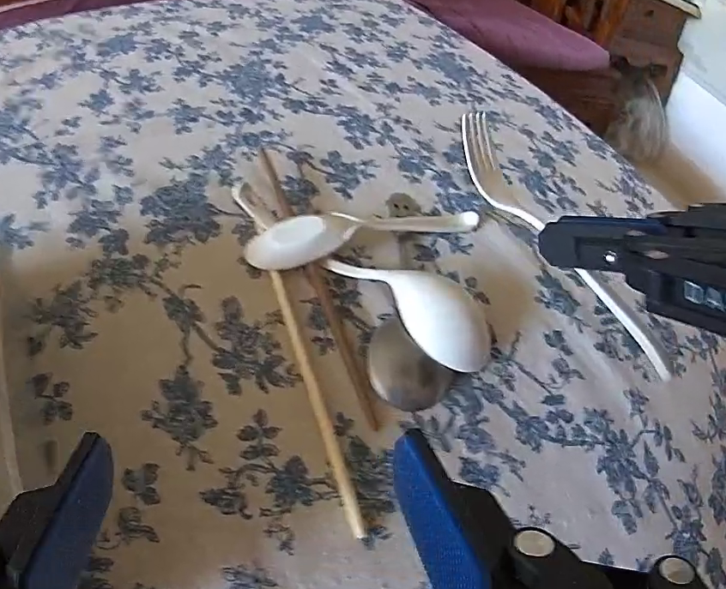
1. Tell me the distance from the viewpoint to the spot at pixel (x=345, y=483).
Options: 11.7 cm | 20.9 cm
20.9 cm
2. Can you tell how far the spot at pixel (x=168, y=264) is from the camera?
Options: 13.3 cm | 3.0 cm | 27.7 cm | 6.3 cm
27.7 cm
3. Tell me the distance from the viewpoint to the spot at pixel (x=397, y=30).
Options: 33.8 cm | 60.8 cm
60.8 cm
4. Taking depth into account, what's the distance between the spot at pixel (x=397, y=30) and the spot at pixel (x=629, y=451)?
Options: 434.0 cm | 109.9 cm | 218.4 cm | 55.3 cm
55.3 cm
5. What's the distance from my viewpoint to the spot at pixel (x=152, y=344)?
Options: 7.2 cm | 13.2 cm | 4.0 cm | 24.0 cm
24.0 cm
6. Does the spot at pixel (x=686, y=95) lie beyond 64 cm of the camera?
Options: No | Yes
Yes
